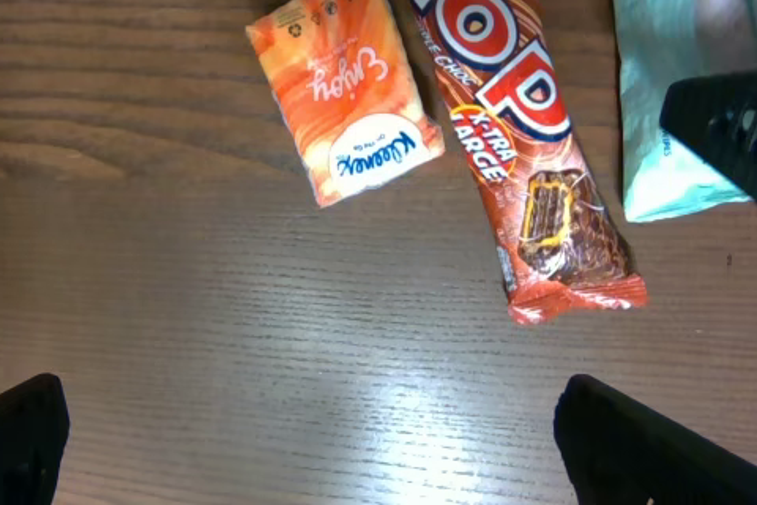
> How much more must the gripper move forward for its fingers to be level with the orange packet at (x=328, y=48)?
0.121 metres
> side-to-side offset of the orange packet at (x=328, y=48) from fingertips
Right by 0.007 metres
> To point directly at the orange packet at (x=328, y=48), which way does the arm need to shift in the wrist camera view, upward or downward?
Up
